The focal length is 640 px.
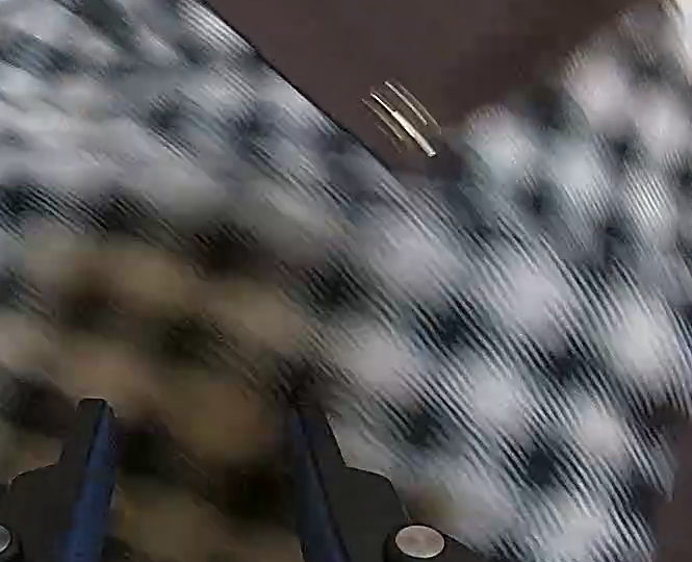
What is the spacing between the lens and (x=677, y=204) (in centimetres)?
18.6

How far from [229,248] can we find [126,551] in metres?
0.083

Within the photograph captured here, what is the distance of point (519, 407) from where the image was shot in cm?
15.6

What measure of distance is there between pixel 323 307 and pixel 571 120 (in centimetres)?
9.7

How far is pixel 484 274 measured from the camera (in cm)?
17.1

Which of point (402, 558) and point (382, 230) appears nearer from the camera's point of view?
point (402, 558)

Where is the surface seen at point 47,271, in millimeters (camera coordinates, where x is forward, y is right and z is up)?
(164, -82, 2)

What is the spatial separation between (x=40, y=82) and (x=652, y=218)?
0.688ft

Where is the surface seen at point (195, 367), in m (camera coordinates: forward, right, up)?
(0.155, -0.037, -0.022)

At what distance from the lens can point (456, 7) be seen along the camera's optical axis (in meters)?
0.202

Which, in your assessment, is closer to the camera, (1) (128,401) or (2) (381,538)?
(2) (381,538)

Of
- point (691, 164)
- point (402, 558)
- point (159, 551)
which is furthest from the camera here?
point (691, 164)

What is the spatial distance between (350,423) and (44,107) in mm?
144

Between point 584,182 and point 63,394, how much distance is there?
15.9 centimetres

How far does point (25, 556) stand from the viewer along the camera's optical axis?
71 millimetres

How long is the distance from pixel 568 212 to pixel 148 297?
122 mm

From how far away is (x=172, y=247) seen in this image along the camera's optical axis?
6.62 inches

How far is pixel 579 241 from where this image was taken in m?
0.178

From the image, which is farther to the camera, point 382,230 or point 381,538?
point 382,230

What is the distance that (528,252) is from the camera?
175 mm

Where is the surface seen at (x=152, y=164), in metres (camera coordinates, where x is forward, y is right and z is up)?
(0.182, -0.057, 0.035)

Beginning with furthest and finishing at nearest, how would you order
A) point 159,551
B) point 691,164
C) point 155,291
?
point 691,164 > point 155,291 > point 159,551

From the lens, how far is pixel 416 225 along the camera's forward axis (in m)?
0.176
